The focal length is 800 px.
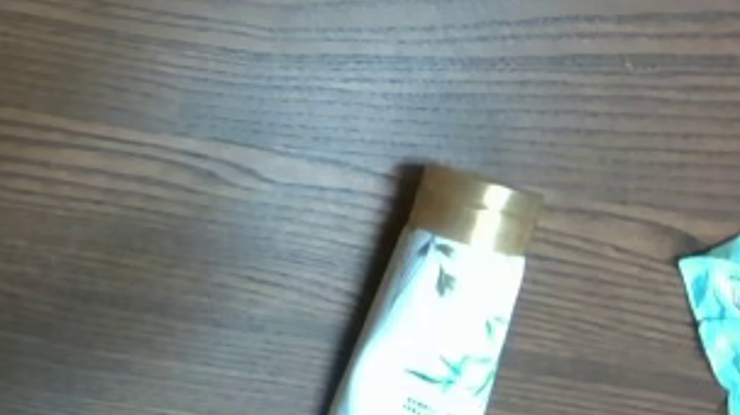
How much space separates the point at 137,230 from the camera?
32.8 cm

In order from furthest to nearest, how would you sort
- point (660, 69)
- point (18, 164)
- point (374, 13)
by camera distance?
point (660, 69) → point (374, 13) → point (18, 164)

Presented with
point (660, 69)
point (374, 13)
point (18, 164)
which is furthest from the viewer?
point (660, 69)

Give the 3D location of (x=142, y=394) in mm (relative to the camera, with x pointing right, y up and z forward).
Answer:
(-98, -82, 334)

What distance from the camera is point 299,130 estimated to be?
13.46 inches

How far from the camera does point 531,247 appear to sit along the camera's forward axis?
373 mm

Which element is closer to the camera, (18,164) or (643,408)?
(18,164)

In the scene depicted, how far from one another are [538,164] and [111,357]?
0.205 metres

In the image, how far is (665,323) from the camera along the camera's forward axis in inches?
15.42

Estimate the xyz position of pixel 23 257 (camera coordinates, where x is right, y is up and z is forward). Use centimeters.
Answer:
(-14.6, -2.1, 31.7)

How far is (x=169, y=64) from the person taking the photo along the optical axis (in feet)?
1.069

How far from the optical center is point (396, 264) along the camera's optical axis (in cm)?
33.7

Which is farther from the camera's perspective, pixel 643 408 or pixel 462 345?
pixel 643 408

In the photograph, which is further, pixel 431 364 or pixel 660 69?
pixel 660 69

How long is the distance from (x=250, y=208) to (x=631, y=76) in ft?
0.584

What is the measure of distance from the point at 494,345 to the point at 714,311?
4.75 inches

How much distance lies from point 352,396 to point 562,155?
141 millimetres

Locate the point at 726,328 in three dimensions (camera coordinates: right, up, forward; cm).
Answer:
(15.8, -5.5, 39.7)

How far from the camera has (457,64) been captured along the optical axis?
0.357 m

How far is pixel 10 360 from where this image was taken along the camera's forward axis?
31.9cm

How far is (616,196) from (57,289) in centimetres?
25.0

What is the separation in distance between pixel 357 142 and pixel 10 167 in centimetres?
14.8

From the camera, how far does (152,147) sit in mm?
327
